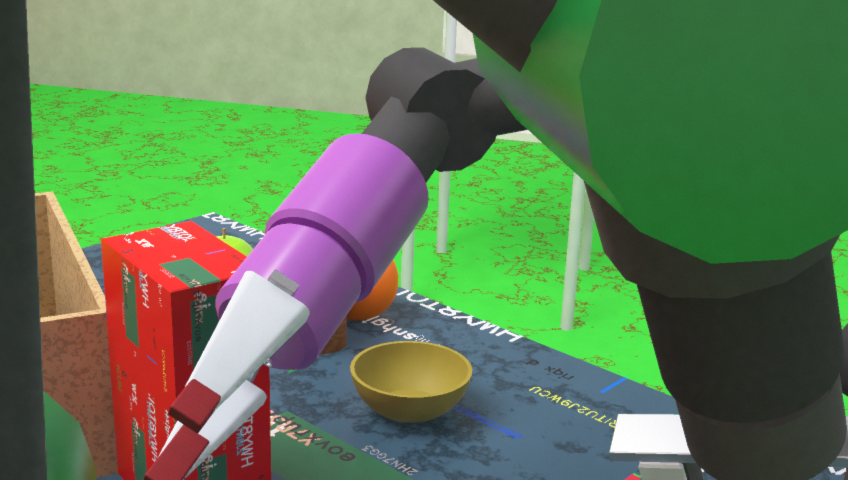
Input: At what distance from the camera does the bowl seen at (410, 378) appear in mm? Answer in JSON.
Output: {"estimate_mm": 880}
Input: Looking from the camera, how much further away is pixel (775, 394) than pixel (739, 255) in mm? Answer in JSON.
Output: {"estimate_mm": 76}
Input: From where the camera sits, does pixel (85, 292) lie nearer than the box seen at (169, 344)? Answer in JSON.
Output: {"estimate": false}
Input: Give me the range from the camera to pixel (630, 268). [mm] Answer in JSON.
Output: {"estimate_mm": 349}
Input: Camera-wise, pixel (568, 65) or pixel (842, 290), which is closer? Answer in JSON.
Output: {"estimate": "pixel (568, 65)"}
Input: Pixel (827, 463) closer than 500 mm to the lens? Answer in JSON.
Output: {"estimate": true}
